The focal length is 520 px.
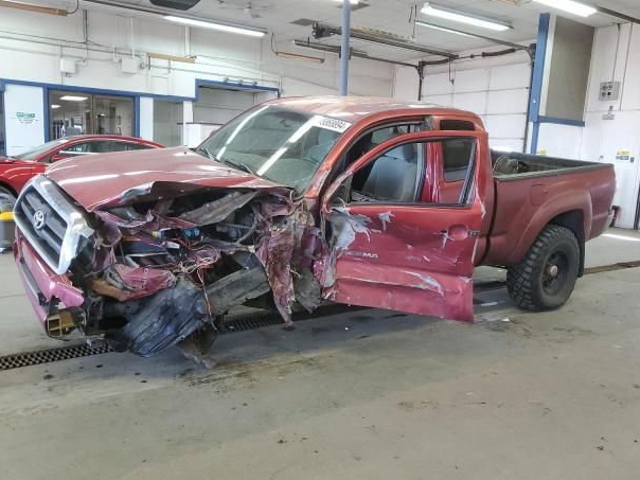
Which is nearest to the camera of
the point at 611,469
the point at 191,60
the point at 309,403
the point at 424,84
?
the point at 611,469

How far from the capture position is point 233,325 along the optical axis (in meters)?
4.32

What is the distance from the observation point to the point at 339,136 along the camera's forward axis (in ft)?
12.0

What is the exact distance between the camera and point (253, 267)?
3.27 meters

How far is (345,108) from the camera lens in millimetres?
3985

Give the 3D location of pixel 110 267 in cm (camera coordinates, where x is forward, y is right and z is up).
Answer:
(282, -113, -15)

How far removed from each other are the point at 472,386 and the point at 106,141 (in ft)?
23.0

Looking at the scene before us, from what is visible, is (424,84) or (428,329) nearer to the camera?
(428,329)

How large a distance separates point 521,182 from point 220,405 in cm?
316

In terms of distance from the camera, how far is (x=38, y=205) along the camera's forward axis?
3238 mm

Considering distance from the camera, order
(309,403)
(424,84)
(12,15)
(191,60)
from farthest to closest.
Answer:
1. (424,84)
2. (191,60)
3. (12,15)
4. (309,403)

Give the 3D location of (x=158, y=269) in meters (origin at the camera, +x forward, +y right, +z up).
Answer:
(2.94, -0.91, -0.17)

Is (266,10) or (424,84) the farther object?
(424,84)

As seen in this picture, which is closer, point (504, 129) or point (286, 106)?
point (286, 106)

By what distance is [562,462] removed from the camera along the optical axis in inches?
105

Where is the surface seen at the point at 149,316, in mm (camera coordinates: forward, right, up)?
(3025, -983, -441)

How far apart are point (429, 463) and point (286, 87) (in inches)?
584

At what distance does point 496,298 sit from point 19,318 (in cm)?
456

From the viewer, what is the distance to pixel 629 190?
1220cm

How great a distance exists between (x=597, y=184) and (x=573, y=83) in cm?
768

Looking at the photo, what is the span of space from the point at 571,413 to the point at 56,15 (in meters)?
13.2

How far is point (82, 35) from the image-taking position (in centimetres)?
1243

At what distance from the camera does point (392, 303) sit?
368cm
